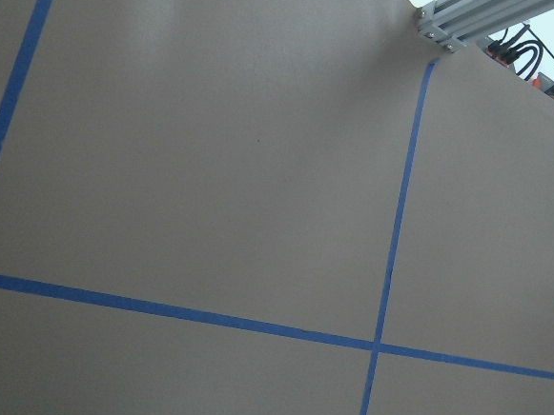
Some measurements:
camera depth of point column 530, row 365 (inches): 24.3
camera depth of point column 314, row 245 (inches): 18.0
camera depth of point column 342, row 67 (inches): 18.9
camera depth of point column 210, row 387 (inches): 15.8
